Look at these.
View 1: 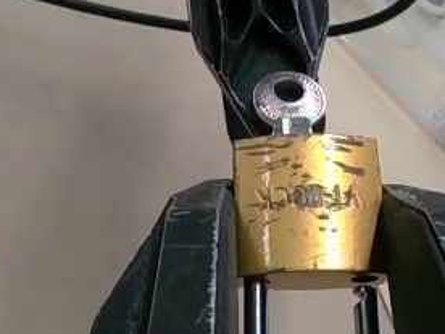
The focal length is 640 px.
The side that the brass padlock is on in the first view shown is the right.
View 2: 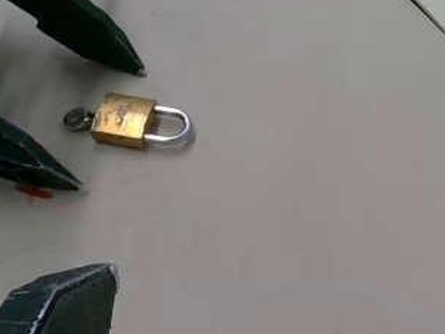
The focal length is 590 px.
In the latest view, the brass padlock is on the left.
